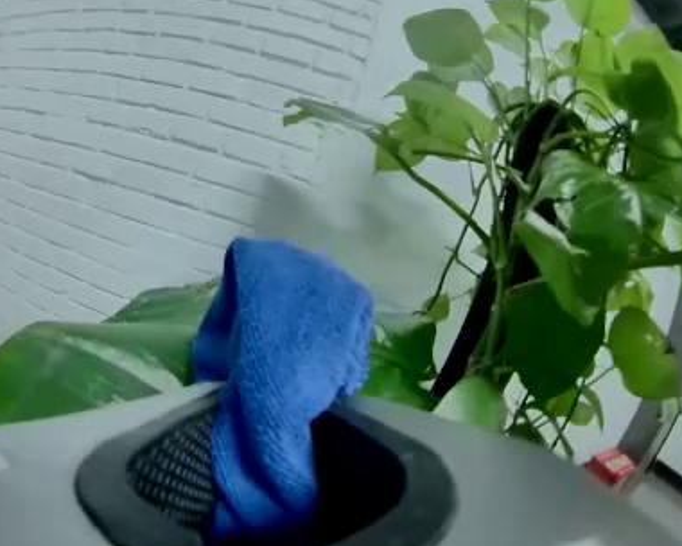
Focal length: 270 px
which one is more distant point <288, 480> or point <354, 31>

point <354, 31>

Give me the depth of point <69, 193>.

423 millimetres

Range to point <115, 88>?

406 millimetres

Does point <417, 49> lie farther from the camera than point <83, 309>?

no

